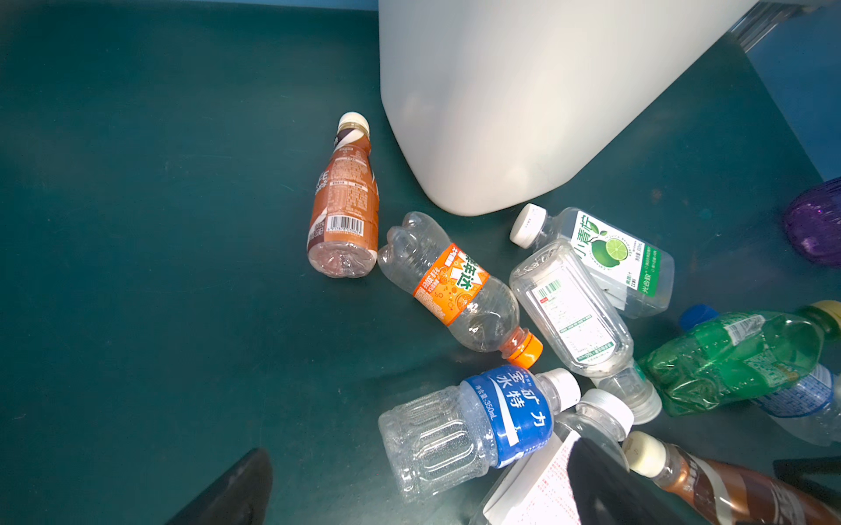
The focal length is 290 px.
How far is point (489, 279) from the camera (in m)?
0.24
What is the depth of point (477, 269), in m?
0.24
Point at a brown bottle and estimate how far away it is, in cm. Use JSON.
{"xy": [731, 495], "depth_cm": 22.9}
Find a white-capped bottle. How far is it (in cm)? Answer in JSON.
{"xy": [632, 268], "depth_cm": 28.4}
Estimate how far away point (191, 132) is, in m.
0.29
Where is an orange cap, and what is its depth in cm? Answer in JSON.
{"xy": [527, 352], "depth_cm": 24.4}
